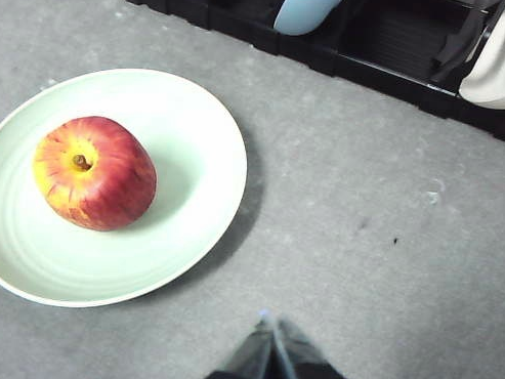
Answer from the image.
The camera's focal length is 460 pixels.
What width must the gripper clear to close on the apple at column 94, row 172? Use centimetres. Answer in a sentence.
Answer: That'd be about 6.5 cm.
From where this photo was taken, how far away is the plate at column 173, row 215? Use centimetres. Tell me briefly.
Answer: Maybe 33.3 cm.
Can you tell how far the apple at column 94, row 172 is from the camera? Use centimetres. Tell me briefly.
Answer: Close to 27.5 cm.
